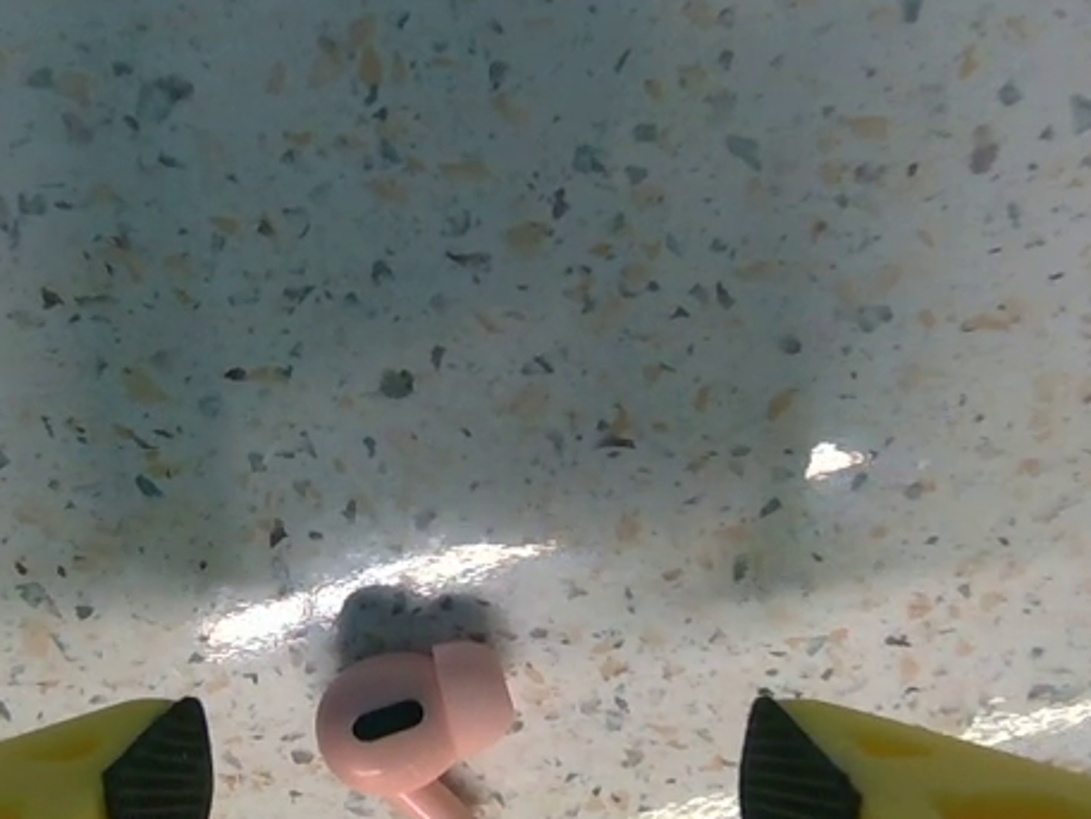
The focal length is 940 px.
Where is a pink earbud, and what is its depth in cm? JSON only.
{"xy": [399, 715], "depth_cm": 10.1}
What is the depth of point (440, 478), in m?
0.10
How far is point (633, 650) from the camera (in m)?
0.11
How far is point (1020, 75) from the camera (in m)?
0.09
